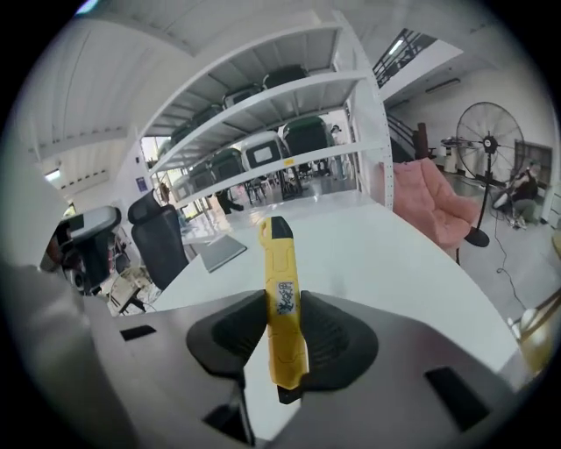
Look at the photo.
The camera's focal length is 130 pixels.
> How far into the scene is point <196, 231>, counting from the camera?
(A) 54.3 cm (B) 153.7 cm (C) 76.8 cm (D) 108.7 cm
B
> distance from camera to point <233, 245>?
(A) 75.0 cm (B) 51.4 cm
B
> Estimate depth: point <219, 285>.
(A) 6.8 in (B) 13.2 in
B
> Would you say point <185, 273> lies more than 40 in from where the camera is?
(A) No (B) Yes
A
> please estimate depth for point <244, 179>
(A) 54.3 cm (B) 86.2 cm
B
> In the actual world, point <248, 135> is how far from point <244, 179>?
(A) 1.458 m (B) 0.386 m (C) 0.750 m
C
